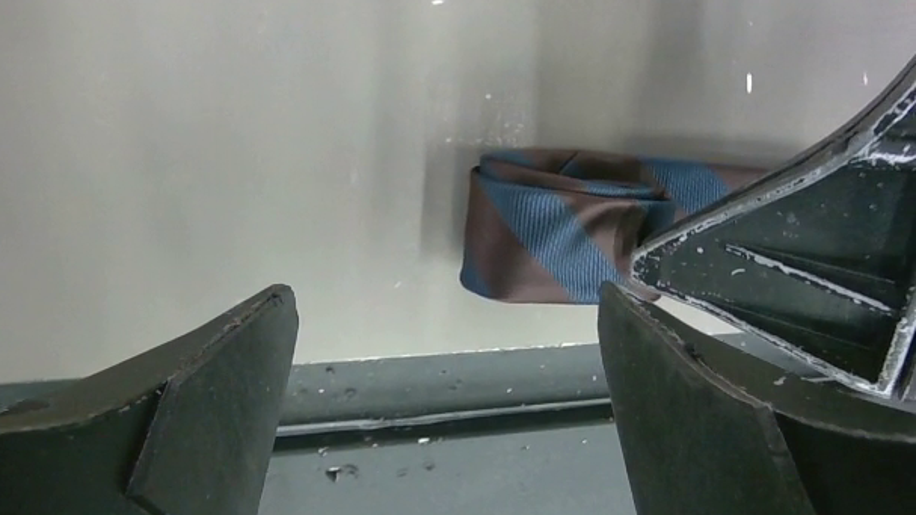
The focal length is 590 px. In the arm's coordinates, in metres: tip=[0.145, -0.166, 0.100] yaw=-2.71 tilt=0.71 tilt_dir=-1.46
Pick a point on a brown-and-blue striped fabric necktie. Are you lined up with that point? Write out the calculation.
Brown-and-blue striped fabric necktie: pixel (559, 219)
Where the gripper would land, going straight down: (390, 225)
Gap right in the picture ≈ 0.051 m
Gap up in the picture ≈ 0.008 m
Picture right, in the arm's axes = (cos(yaw), sin(yaw)) = (cos(-2.71), sin(-2.71)) = (-0.908, -0.418)
Picture up, in the arm's axes = (-sin(yaw), cos(yaw)) = (0.418, -0.908)
Move = gap right * picture right + gap up * picture up = 0.051 * (-0.908, -0.418) + 0.008 * (0.418, -0.908) = (-0.043, -0.029) m
Goal = tip + move = (0.145, -0.166) + (-0.043, -0.029) = (0.102, -0.195) m
Distance to move = sqrt((-0.043)^2 + (-0.029)^2) = 0.052 m
Lined up (within 0.02 m)? 0.052 >= 0.02, so no
